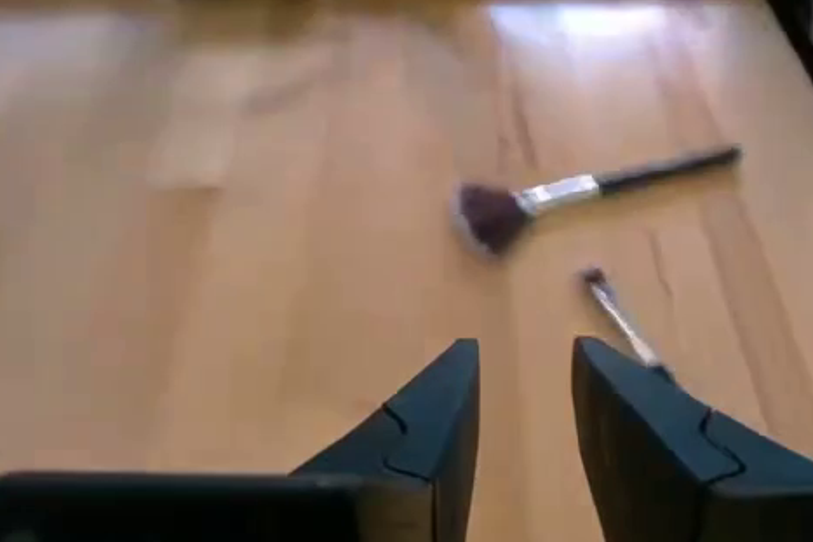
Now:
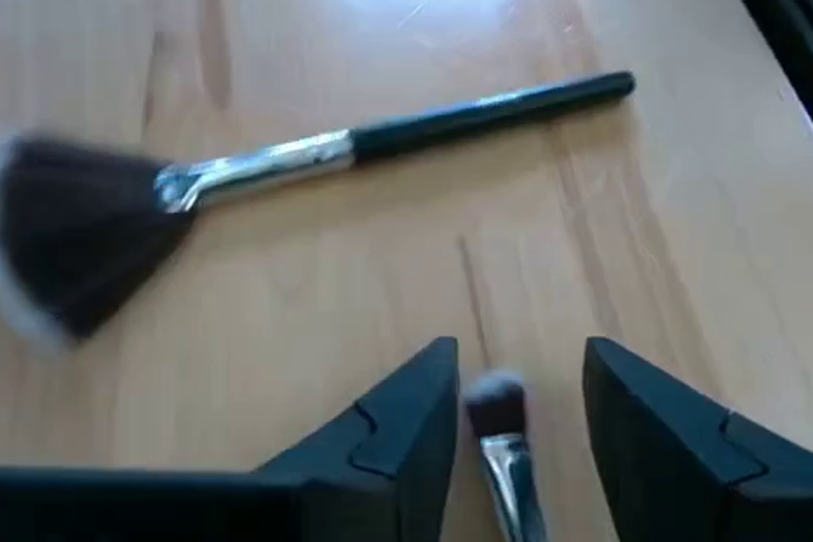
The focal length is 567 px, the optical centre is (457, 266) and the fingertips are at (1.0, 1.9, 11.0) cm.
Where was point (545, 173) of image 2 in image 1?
[692, 200]
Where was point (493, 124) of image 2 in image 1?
[665, 175]
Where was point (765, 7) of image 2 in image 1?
out of view
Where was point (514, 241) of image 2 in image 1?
[677, 233]
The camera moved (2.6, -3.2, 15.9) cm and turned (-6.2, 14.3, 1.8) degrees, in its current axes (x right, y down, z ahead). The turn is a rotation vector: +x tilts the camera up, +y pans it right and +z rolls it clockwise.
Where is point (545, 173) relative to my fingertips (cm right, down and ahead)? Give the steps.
In image 1: (692, 200)
Lens distortion: too large to triangulate
Depth ≈ 14.0 cm
Right of the camera = (x - centre x) · depth / focal length = (545 - 457) · 14.0 / 567 = 2.2 cm
Down from the camera = (y - centre y) · depth / focal length = (173 - 266) · 14.0 / 567 = -2.3 cm
From the fingertips = (right, down, depth) - fingertips = (2.2, -2.3, 14.0) - (1.0, 1.9, 11.0) = (1.2, -4.2, 3.0) cm
Would the fingertips close on that exact spot? no
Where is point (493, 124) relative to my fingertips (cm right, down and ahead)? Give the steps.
In image 1: (665, 175)
Lens distortion: too large to triangulate
Depth ≈ 13.6 cm
Right of the camera = (x - centre x) · depth / focal length = (493 - 457) · 13.6 / 567 = 0.9 cm
Down from the camera = (y - centre y) · depth / focal length = (124 - 266) · 13.6 / 567 = -3.4 cm
From the fingertips = (right, down, depth) - fingertips = (0.9, -3.4, 13.6) - (1.0, 1.9, 11.0) = (-0.1, -5.3, 2.6) cm
Would the fingertips close on that exact spot? no
